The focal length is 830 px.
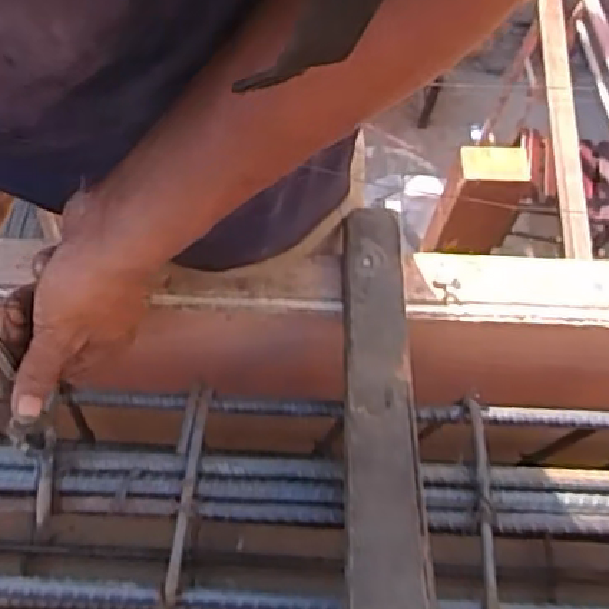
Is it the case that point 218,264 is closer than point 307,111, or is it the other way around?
point 307,111

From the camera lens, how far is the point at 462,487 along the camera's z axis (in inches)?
21.25

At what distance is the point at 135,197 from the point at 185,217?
2.7 cm

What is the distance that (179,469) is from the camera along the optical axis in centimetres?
52.2

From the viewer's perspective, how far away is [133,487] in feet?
1.703

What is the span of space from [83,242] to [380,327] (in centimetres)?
19.0

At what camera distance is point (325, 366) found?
2.135 ft

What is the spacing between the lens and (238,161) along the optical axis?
0.379 m

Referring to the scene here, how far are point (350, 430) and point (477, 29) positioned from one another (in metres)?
0.249

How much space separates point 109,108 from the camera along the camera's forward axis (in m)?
0.409

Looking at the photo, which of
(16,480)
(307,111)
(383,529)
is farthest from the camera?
(16,480)

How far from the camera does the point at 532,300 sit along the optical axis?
55.8 centimetres

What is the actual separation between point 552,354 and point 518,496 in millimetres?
130

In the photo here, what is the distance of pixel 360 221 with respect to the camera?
0.537 m

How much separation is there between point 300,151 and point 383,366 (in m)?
0.171

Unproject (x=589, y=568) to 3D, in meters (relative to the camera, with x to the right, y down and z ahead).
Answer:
(0.290, 0.271, 0.911)

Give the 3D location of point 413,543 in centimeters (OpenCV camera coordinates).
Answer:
(5.7, 12.9, 46.5)

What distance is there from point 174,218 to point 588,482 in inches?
12.78

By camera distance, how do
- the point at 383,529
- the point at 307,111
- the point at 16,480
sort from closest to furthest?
the point at 307,111 → the point at 383,529 → the point at 16,480

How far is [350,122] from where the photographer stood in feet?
1.170

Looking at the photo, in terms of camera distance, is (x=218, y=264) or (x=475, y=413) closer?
(x=218, y=264)

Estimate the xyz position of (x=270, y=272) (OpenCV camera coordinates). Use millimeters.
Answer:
(-23, -21, 541)

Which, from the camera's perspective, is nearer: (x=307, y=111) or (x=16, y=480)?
(x=307, y=111)
